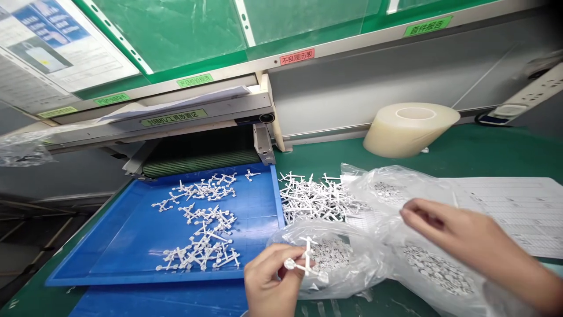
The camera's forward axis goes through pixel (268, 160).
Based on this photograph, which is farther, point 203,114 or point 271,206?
point 271,206

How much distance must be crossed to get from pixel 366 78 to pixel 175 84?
0.588 m

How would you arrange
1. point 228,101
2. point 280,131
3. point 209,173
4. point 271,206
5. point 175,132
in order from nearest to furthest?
point 228,101 < point 175,132 < point 271,206 < point 280,131 < point 209,173

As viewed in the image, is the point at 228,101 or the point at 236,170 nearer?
the point at 228,101

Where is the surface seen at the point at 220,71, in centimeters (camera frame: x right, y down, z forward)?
(-10.8, -26.7, 31.3)

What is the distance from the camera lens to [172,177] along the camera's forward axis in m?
0.596

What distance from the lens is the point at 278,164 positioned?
1.779 ft

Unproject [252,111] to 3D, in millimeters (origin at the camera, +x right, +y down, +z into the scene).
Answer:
(-28, -119, 256)

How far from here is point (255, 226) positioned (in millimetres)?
387

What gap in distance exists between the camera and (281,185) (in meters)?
0.467

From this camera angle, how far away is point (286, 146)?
61.4 cm

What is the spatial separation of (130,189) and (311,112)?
78.1cm

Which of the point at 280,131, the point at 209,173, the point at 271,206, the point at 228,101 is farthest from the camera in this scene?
the point at 209,173

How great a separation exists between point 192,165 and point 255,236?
13.04 inches

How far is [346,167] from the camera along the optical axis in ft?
1.497

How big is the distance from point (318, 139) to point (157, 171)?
0.626 m

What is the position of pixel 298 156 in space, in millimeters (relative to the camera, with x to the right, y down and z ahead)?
(125, -17, 568)

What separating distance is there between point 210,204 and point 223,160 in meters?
0.212

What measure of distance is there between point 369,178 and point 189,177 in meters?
0.642

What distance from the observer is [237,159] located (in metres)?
0.428

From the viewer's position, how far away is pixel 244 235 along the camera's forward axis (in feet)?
1.220

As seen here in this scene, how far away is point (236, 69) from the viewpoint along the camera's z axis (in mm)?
309
